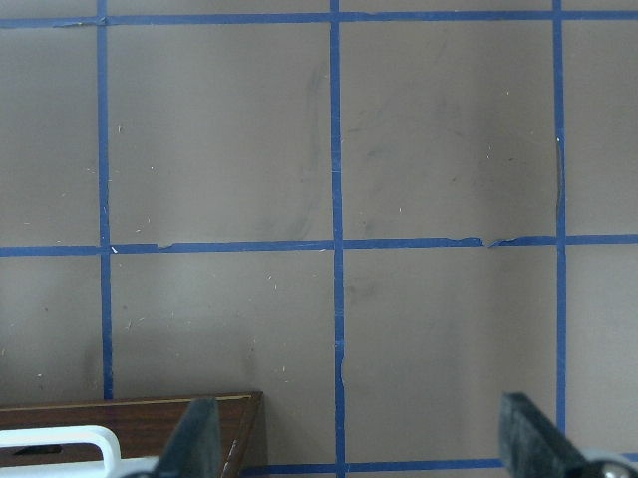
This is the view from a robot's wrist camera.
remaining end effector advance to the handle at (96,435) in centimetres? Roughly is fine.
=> 18 cm
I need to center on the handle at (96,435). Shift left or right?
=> Left
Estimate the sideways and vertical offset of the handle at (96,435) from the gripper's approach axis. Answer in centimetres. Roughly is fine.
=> Left by 19 cm, down by 11 cm
